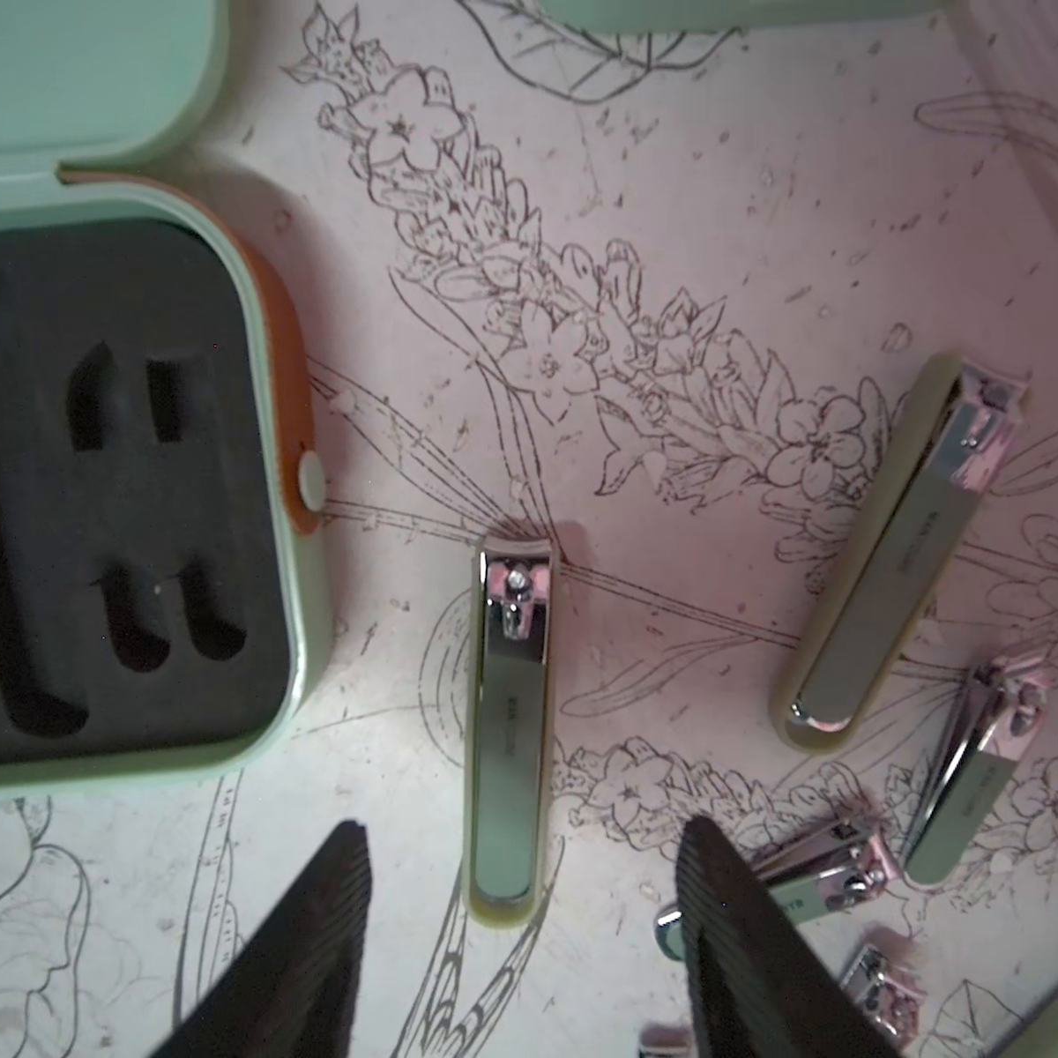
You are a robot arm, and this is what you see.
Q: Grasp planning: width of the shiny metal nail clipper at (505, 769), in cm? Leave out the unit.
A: 1.8
